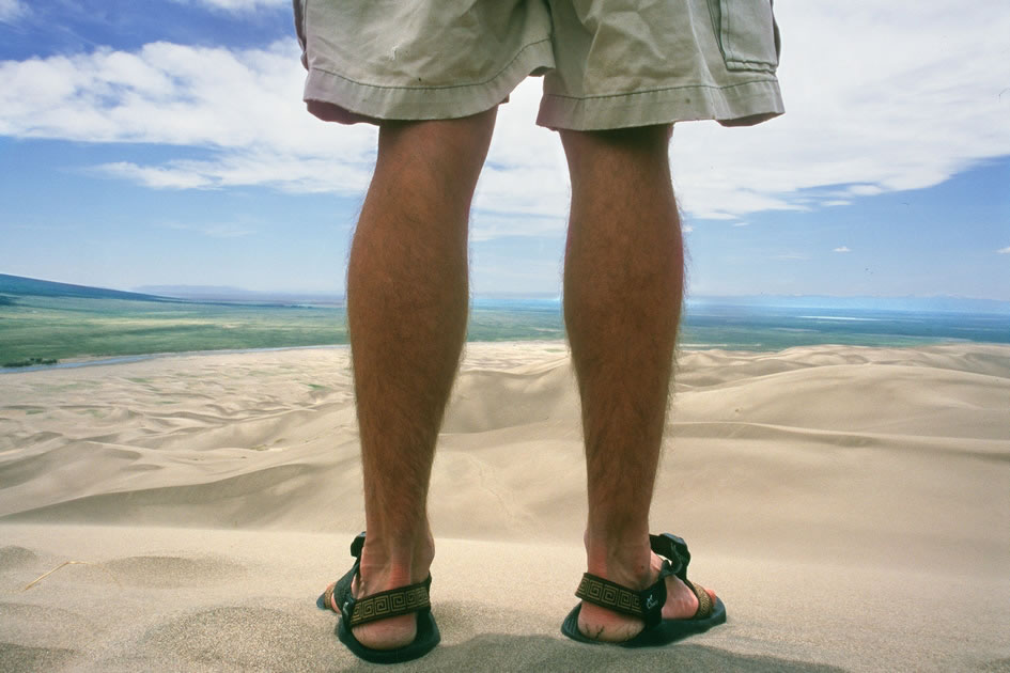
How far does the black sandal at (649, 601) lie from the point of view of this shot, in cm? 70.8 centimetres
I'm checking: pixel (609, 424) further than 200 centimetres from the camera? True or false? False
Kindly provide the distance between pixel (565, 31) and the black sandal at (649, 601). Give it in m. 0.505 metres
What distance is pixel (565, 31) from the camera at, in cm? 74.5 centimetres
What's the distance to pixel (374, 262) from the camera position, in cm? 69.7 centimetres
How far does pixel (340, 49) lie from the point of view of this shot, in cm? 72.9 centimetres
